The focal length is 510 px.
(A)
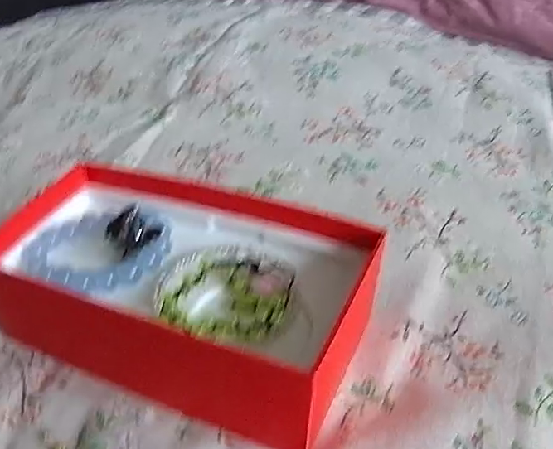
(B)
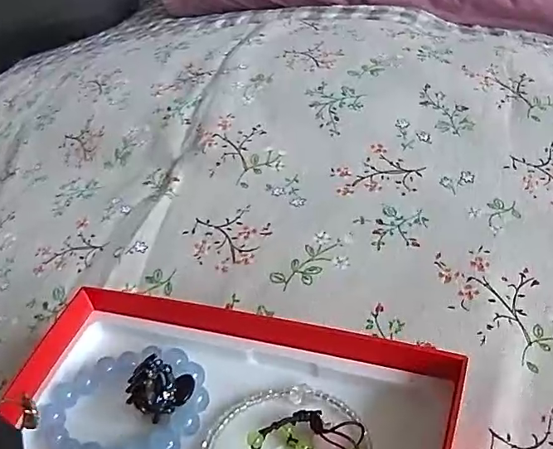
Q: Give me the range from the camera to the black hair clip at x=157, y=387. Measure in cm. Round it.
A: Close to 18 centimetres.
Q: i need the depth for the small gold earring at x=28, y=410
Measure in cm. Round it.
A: Depth: 19 centimetres.
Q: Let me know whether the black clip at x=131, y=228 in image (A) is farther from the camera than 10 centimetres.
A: Yes
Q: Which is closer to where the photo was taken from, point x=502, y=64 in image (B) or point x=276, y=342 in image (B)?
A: Point x=276, y=342 in image (B).
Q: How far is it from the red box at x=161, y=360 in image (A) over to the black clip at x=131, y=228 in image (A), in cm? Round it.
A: Roughly 7 centimetres in a straight line.
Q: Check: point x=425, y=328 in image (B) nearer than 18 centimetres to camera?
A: No
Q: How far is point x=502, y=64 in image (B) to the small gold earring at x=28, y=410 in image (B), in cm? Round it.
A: Best guess: 41 centimetres.
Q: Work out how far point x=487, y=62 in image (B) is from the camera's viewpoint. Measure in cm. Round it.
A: The depth is 39 centimetres.
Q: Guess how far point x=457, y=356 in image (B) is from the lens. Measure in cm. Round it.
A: The depth is 17 centimetres.
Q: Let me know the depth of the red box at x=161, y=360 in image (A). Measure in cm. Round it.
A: The camera is 19 centimetres from the red box at x=161, y=360 in image (A).
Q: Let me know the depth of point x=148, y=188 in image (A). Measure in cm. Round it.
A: Around 27 centimetres.
